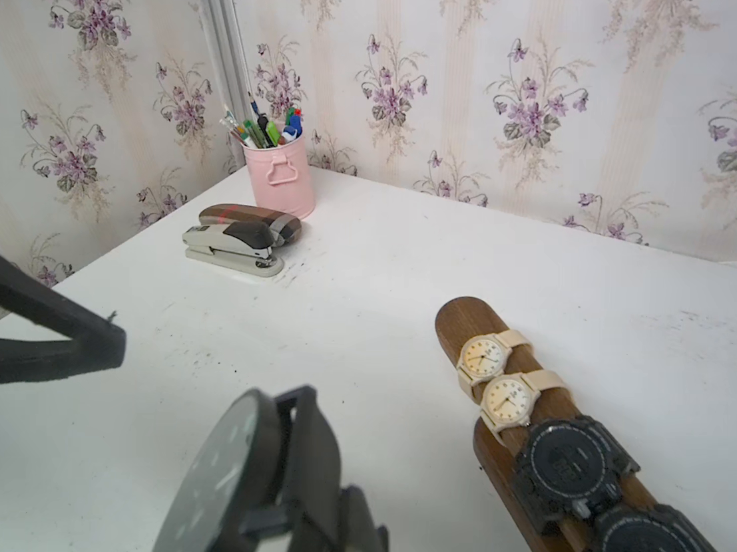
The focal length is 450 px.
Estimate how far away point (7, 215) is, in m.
0.62
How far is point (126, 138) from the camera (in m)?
0.73
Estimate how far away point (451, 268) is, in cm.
55.1
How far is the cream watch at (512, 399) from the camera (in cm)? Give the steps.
Real size ≈ 5.2 cm
Edges: (487, 426), (541, 370)
Apparent size = √((541 - 487)² + (426 - 370)²) = 78 px
Depth = focal length · real size / apparent size = 450 · 5.2 / 78 = 30.0 cm
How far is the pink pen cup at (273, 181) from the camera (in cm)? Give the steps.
Real size ≈ 8.4 cm
Edges: (252, 185), (309, 176)
Apparent size = √((309 - 252)² + (185 - 176)²) = 58 px
Depth = focal length · real size / apparent size = 450 · 8.4 / 58 = 65.2 cm
